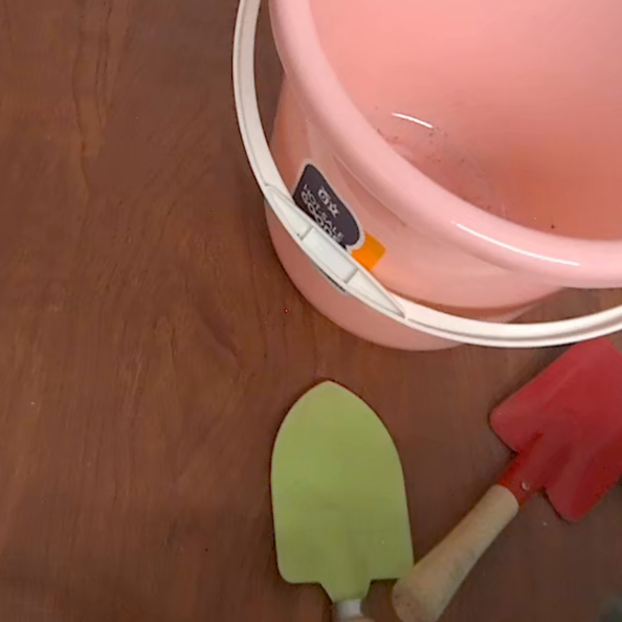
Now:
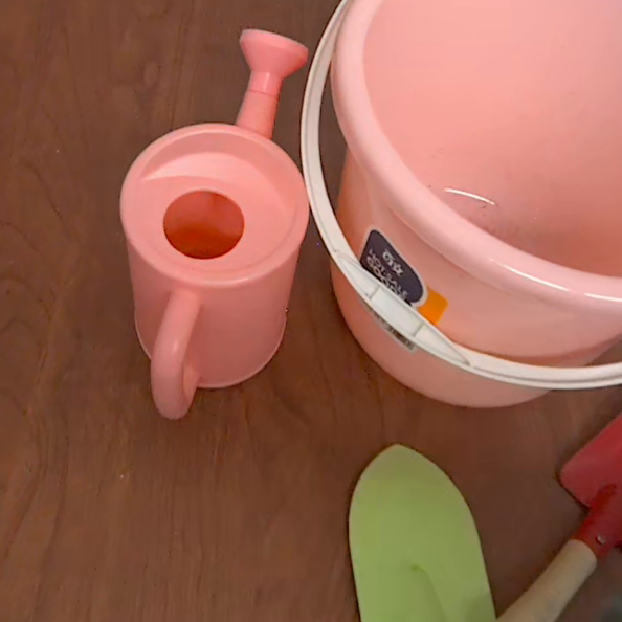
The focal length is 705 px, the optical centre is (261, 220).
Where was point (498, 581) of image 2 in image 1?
[419, 524]
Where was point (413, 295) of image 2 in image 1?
[348, 238]
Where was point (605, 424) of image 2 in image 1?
[540, 370]
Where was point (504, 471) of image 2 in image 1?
[434, 411]
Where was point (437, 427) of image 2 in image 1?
[370, 365]
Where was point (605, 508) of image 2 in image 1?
[532, 454]
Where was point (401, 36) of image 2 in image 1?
out of view
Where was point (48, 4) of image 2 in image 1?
out of view
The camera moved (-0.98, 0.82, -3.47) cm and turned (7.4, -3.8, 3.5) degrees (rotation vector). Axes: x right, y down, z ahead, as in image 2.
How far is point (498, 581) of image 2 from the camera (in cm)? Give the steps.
In image 1: (419, 524)
Lens distortion: small, but non-square pixels can throw off triangulation
Depth by eye ~ 38.5 cm
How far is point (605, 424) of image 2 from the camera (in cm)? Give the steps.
In image 1: (540, 370)
Lens distortion: small, but non-square pixels can throw off triangulation
Depth by eye ~ 43.1 cm
